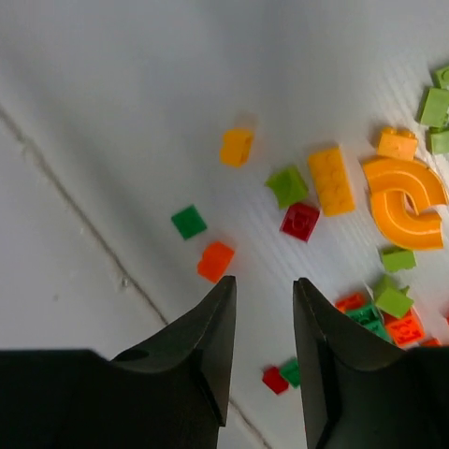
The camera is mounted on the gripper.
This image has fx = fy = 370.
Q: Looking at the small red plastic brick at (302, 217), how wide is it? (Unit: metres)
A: 0.015 metres
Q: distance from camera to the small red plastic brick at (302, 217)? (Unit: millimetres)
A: 188 millimetres
